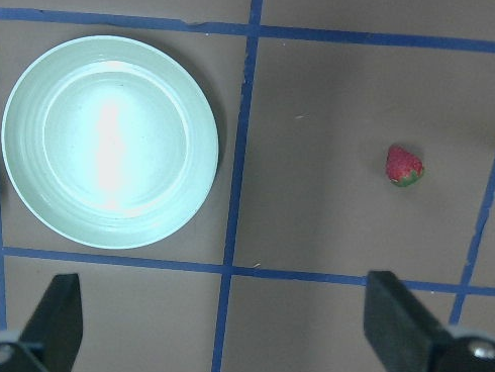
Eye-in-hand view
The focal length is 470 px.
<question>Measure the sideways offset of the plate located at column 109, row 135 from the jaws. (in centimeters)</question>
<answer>Left by 9.1cm.</answer>
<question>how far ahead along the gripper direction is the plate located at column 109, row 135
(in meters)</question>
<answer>0.286m.</answer>
